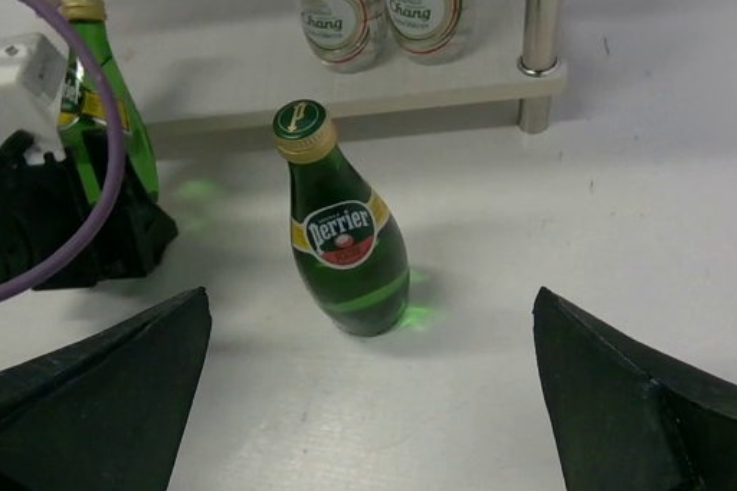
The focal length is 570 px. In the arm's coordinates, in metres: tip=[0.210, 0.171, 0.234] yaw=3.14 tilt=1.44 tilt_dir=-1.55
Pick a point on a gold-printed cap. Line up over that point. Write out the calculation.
Gold-printed cap: at (305, 127)
Where the gripper would land: (449, 468)
Offset right in the picture ≈ -0.040 m
Offset up in the picture ≈ 0.112 m
Picture right, in the arm's axes = (cos(yaw), sin(yaw)) = (cos(3.14), sin(3.14)) = (-1.000, 0.002)
Picture up, in the arm's axes = (-sin(yaw), cos(yaw)) = (-0.002, -1.000)
Move = offset right × picture right + offset up × picture up = -0.040 × (-1.000, 0.002) + 0.112 × (-0.002, -1.000) = (0.040, -0.112) m
Goal = tip + move = (0.210, 0.171) + (0.040, -0.112) = (0.250, 0.059) m
Distance to move = √(0.040² + (-0.112)²) = 0.119 m
Lined up before the move (within 0.02 m)? 0.119 ≥ 0.02, so no
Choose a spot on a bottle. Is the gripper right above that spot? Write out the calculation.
Bottle: at (346, 239)
Where the gripper would land: (449, 468)
Offset right in the picture ≈ -0.038 m
Offset up in the picture ≈ 0.095 m
Picture right, in the arm's axes = (cos(yaw), sin(yaw)) = (cos(3.14), sin(3.14)) = (-1.000, 0.002)
Picture up, in the arm's axes = (-sin(yaw), cos(yaw)) = (-0.002, -1.000)
Move = offset right × picture right + offset up × picture up = -0.038 × (-1.000, 0.002) + 0.095 × (-0.002, -1.000) = (0.038, -0.095) m
Goal = tip + move = (0.210, 0.171) + (0.038, -0.095) = (0.248, 0.076) m
Distance to move = √(0.038² + (-0.095)²) = 0.102 m
Lined up (within 0.02 m)? 0.102 ≥ 0.02, so no
